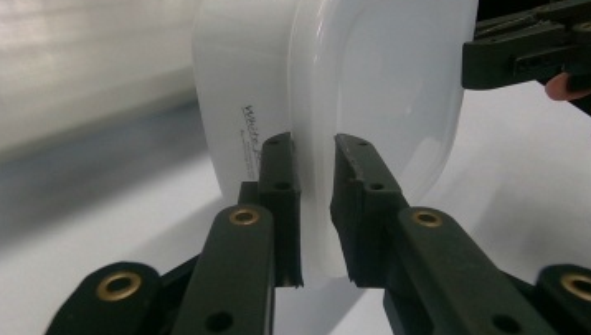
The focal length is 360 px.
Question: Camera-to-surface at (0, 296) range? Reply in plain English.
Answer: Looking through the camera, the surface at (0, 296) is about 14.3 cm away.

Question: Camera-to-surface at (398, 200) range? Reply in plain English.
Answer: Looking through the camera, the surface at (398, 200) is about 8.1 cm away.

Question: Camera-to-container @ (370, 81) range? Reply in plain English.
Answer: Looking through the camera, the container @ (370, 81) is about 14.9 cm away.

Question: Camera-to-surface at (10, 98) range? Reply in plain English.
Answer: Looking through the camera, the surface at (10, 98) is about 18.5 cm away.

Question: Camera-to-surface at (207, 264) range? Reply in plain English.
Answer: Looking through the camera, the surface at (207, 264) is about 6.2 cm away.

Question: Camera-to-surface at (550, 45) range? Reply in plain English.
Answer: Looking through the camera, the surface at (550, 45) is about 16.5 cm away.

